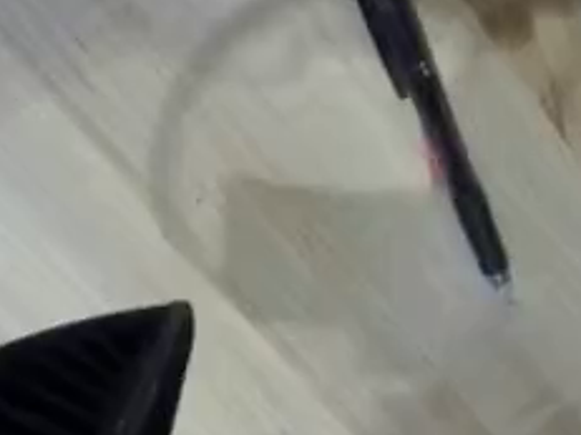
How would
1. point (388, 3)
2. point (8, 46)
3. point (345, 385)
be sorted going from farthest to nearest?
point (345, 385)
point (8, 46)
point (388, 3)

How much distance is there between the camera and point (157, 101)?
338 mm

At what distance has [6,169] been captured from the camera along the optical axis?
1.151 ft

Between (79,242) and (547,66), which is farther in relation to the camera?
(79,242)

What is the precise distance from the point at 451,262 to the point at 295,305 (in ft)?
0.205

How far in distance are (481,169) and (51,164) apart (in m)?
0.157

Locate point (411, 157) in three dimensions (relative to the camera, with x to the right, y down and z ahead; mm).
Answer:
(44, -22, 335)

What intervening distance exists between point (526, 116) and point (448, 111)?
2.9 cm

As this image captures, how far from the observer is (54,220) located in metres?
0.355

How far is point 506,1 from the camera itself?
0.315m

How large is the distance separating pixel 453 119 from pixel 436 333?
0.280ft

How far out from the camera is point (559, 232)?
0.338m

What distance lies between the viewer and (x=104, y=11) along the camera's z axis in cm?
33.0

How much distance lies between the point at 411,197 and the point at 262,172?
0.055 metres

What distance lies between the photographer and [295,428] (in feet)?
1.225

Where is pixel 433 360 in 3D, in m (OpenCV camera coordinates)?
(0.057, 0.057, 0.359)

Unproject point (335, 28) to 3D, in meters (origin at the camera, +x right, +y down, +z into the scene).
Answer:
(0.016, -0.066, 0.324)

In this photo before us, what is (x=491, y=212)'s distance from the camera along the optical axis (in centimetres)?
33.8

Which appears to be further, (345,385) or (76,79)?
(345,385)

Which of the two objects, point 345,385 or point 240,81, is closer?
point 240,81

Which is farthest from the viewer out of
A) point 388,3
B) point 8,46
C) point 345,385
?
point 345,385

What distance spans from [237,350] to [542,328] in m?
0.120

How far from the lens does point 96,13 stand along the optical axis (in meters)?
0.330
